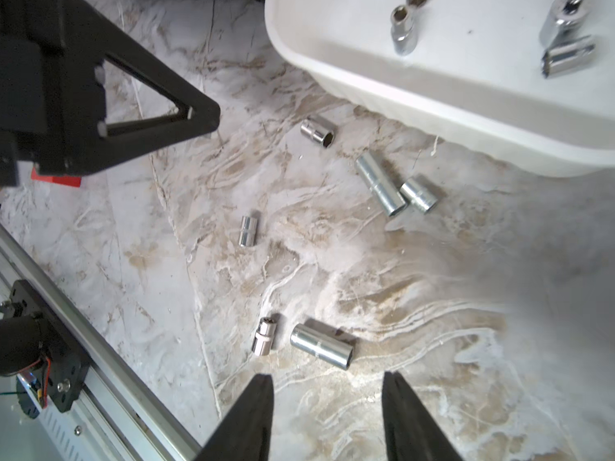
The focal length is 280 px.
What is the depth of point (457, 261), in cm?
18.7
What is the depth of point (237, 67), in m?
0.28
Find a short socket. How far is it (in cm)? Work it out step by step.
Position in the image: (569, 10)
Edge pixels: (550, 9), (578, 28)
Size in the image = √((578 − 550)² + (28 − 9)²) = 34 px
Physical size ≈ 1.8 cm
Distance from the camera = focal length × physical size / size in the image = 280 × 1.8 / 34 = 14.8 cm
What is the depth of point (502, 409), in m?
0.17
